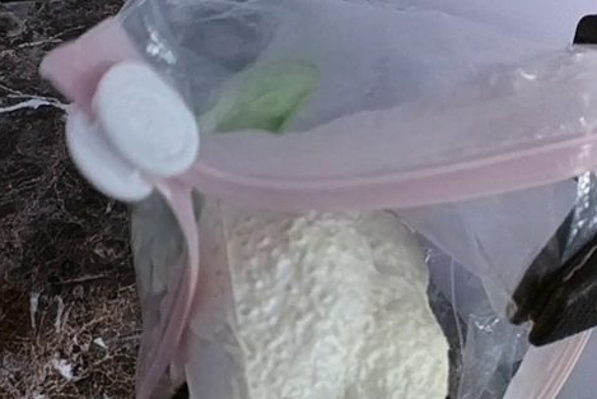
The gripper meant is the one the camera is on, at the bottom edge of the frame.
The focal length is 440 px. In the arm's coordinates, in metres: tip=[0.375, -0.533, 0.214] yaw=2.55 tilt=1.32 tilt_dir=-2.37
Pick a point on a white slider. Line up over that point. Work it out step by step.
White slider: pixel (144, 135)
Spot straight below the gripper: (308, 394)
Error right in the picture ≈ -0.058 m
Error up in the picture ≈ 0.020 m
Picture right, in the arm's axes = (cos(yaw), sin(yaw)) = (cos(2.55), sin(2.55)) = (-0.830, 0.558)
Picture up, in the arm's axes = (-sin(yaw), cos(yaw)) = (-0.558, -0.830)
Move = error right × picture right + error up × picture up = -0.058 × (-0.830, 0.558) + 0.020 × (-0.558, -0.830) = (0.037, -0.049) m
Target = tip + move = (0.375, -0.533) + (0.037, -0.049) = (0.412, -0.582) m
Length of the move = √(0.037² + (-0.049)²) = 0.061 m
Lined up to begin with (within 0.02 m)? 0.061 ≥ 0.02, so no
